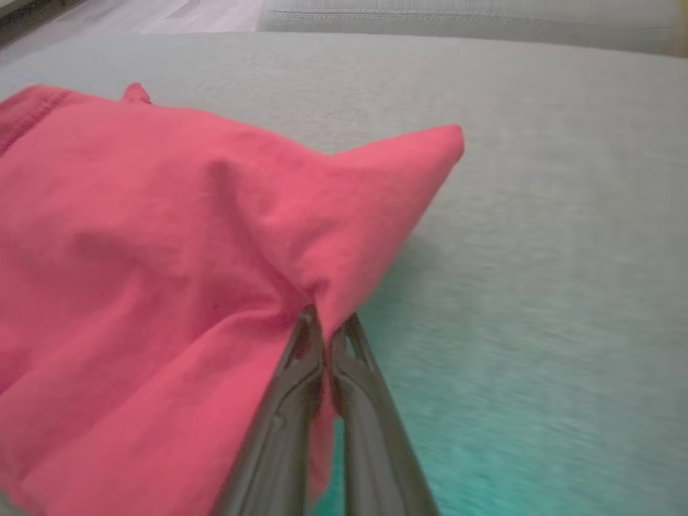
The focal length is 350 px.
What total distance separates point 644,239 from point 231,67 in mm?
297

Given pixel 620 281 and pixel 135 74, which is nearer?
pixel 620 281

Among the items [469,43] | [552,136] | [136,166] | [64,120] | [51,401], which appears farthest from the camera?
[469,43]

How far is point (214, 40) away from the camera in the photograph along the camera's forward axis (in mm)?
354

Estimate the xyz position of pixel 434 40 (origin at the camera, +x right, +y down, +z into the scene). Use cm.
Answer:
(7.2, -17.3, 29.6)

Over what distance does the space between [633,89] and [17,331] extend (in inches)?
13.07

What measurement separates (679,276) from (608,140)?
0.084 metres

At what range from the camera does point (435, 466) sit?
104 mm

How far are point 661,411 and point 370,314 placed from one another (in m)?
0.096

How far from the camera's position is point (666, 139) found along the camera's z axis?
0.184m

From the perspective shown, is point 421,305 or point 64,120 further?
point 64,120

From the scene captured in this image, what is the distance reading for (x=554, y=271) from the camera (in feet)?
0.456

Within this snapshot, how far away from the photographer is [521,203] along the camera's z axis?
0.530 feet

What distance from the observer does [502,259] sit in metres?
0.144

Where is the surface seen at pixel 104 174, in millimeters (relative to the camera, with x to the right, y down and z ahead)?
(-90, -31, 129)

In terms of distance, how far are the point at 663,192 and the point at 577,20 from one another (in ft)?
1.185

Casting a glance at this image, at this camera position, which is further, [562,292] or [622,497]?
[562,292]

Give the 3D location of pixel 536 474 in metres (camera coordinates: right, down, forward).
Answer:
(0.057, 0.063, 0.101)

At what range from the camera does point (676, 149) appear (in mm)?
178

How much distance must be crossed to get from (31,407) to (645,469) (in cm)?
18.0

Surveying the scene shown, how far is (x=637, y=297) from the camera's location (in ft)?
0.426

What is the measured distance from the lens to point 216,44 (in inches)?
13.48

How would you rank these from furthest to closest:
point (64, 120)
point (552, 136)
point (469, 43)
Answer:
1. point (469, 43)
2. point (552, 136)
3. point (64, 120)
